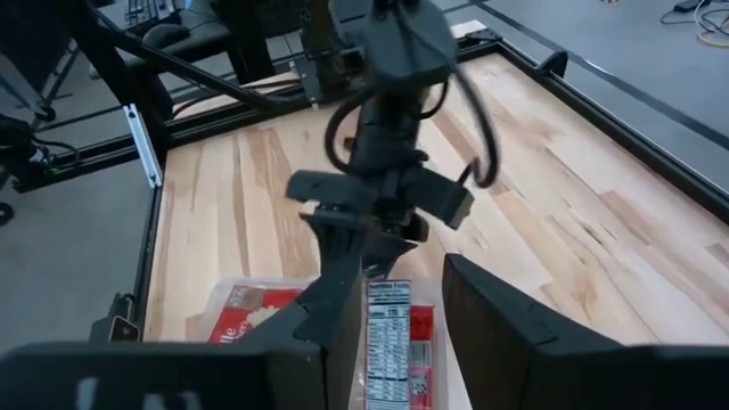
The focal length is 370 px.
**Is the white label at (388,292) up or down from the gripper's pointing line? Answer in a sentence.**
In the gripper frame, the vertical direction toward the white label at (388,292) is down.

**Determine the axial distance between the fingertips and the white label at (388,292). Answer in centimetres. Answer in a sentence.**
Only counting the approach direction, the white label at (388,292) is forward of the fingertip plane by 21.2 centimetres.

